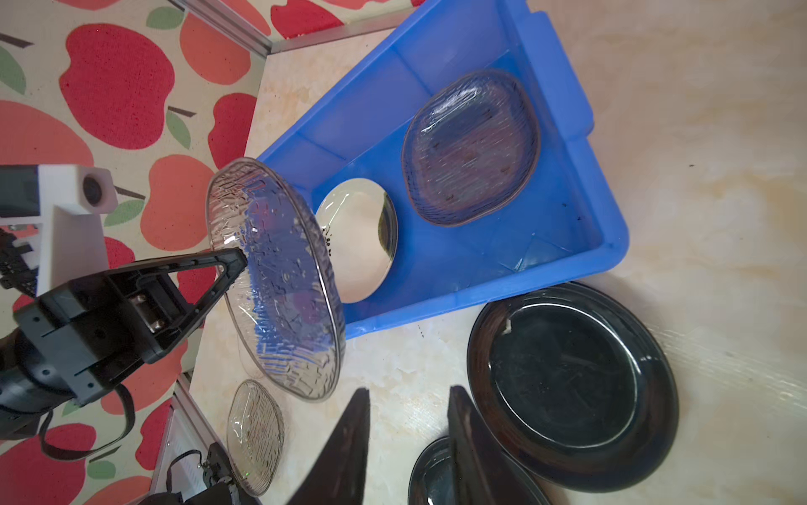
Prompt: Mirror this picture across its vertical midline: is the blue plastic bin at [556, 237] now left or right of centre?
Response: left

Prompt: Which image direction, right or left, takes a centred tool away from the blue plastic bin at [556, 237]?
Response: left

